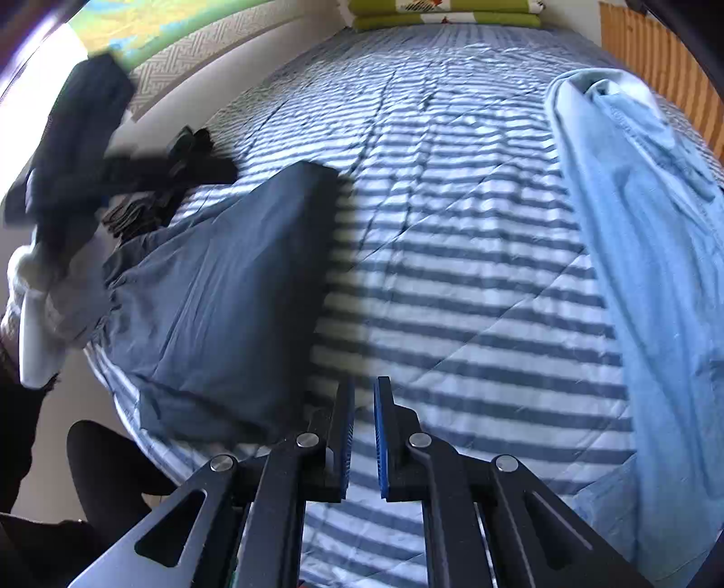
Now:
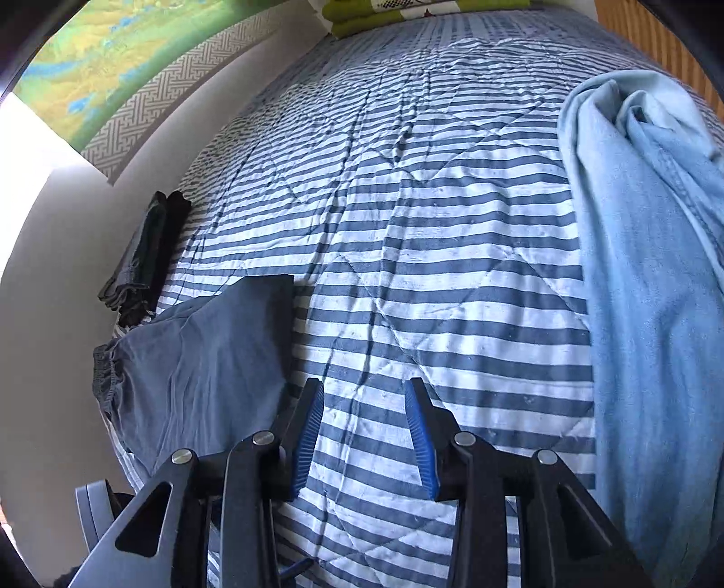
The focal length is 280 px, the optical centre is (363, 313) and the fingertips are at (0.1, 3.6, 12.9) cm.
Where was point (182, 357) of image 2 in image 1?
[207, 253]
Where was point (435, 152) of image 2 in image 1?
[453, 108]
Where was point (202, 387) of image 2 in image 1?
[226, 277]
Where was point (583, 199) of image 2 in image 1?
[558, 131]
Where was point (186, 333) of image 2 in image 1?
[216, 228]
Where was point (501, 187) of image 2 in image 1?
[502, 130]
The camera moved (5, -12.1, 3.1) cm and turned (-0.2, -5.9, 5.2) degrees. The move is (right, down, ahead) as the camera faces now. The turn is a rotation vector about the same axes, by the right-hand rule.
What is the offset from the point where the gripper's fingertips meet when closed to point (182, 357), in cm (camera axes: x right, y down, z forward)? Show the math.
Same point in image 1: (207, 253)
Lens distortion: too large to triangulate
Depth by eye ≈ 28.3 cm
Right of the camera ≈ -21.9 cm
Down from the camera ≈ 5.3 cm
Offset = (right, down, depth) − fingertips = (-21.9, 5.3, 28.3) − (0.1, 3.6, 12.9) = (-22.0, 1.7, 15.4) cm
If I closed now, would that point be between the fingertips? no
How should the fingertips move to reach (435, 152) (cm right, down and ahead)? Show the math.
Same point in image 1: (453, 108)
Lens distortion: too large to triangulate
Depth by eye ≈ 23.4 cm
Right of the camera ≈ 6.9 cm
Down from the camera ≈ -15.7 cm
Offset = (right, down, depth) − fingertips = (6.9, -15.7, 23.4) − (0.1, 3.6, 12.9) = (6.8, -19.3, 10.5) cm
If I closed now, would that point be between the fingertips? no
